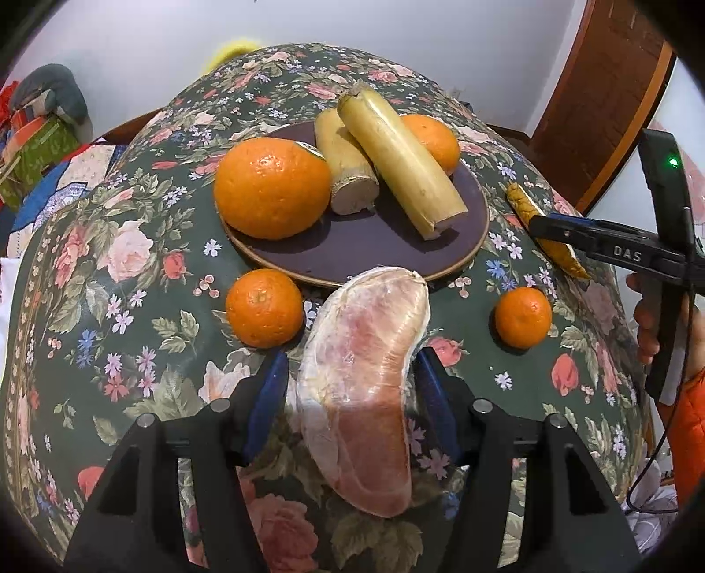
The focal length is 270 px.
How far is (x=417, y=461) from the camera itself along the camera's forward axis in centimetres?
9.5

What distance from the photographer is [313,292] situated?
0.478 ft

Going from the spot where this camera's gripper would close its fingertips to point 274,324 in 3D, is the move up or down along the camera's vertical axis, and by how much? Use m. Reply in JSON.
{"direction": "up", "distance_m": 0.018}

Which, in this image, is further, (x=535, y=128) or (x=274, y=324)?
(x=535, y=128)

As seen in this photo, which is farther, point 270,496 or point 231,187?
point 231,187

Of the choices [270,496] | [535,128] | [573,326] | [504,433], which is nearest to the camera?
[504,433]

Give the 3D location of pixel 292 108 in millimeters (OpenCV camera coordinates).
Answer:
(-77, -223, 286)

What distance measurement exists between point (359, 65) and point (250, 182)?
486mm

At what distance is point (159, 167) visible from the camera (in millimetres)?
196

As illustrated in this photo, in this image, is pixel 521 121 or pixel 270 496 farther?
pixel 521 121

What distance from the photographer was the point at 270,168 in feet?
0.383

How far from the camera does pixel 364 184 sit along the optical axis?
154mm

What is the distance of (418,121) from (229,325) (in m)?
0.187

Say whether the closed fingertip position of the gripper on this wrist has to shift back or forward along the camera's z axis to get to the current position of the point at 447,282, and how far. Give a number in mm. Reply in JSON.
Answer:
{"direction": "forward", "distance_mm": 23}

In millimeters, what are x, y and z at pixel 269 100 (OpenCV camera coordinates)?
(-116, -254, 299)

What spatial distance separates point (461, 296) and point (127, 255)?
0.700 ft

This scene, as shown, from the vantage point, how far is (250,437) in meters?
0.066

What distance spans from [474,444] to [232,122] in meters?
0.372

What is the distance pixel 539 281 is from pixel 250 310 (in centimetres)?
19.0

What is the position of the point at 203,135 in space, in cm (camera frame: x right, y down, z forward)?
(-17.9, -17.7, 25.3)

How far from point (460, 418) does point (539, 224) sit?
17.9 centimetres

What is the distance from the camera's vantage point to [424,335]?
0.434ft

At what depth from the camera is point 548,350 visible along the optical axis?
13.5cm

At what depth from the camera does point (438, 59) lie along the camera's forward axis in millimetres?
1106

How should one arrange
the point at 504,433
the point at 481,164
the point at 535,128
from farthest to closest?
the point at 535,128 > the point at 481,164 > the point at 504,433

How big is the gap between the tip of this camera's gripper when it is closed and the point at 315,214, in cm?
7.5

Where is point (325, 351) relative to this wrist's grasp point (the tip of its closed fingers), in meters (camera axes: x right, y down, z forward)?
(-0.010, -0.009, -0.029)
